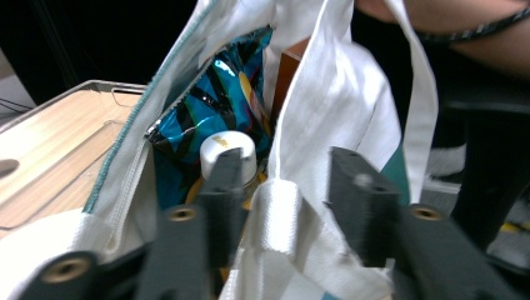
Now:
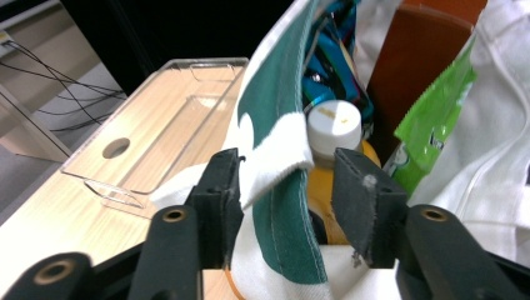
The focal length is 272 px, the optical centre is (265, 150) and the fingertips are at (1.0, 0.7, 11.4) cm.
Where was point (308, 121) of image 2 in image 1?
[200, 147]
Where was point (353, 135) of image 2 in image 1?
[246, 166]
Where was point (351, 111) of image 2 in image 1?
[243, 141]
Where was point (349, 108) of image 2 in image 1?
[241, 137]
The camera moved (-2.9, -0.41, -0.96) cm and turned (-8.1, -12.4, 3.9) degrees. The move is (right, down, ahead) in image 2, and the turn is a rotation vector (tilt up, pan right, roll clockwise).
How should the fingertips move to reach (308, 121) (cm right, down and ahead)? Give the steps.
Same point in image 1: (200, 147)
Lens distortion: small
Without the rotation = (200, 147) rotated by (8.1, 12.4, -3.9) degrees = (258, 111)
Disparity in x = 258 - 308 = -50 px
Pixels from centre = 258 - 265 = -7 px
Depth = (focal length * move right - pixels from centre * move ahead) / disparity = (272 * (-2.9) - (-7) * (-0.96)) / (-50) = (-788.8 - 6.72) / (-50) = -795.52 / (-50) = 15.9 cm
Right of the camera = (x - centre x) * depth / focal length = (308 - 265) * 15.9 / 272 = 2.5 cm
Down from the camera = (y - centre y) * depth / focal length = (121 - 150) * 15.9 / 272 = -1.7 cm
From the fingertips = (right, down, depth) - fingertips = (2.5, -1.7, 15.9) - (1.0, 0.7, 11.4) = (1.5, -2.4, 4.5) cm
Between the fingers? no
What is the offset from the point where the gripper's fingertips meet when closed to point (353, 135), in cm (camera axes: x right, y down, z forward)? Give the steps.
Same point in image 1: (246, 166)
Lens distortion: small
Without the rotation = (246, 166) rotated by (8.1, 12.4, -3.9) degrees = (305, 127)
Disparity in x = 305 - 353 = -48 px
Pixels from centre = 305 - 265 = 40 px
Depth = (focal length * move right - pixels from centre * move ahead) / disparity = (272 * (-2.9) - 40 * (-0.96)) / (-48) = (-788.8 - (-38.4)) / (-48) = -750.4 / (-48) = 15.6 cm
Right of the camera = (x - centre x) * depth / focal length = (353 - 265) * 15.6 / 272 = 5.0 cm
Down from the camera = (y - centre y) * depth / focal length = (135 - 150) * 15.6 / 272 = -0.9 cm
From the fingertips = (right, down, depth) - fingertips = (5.0, -0.9, 15.6) - (1.0, 0.7, 11.4) = (4.0, -1.6, 4.2) cm
Between the fingers? no
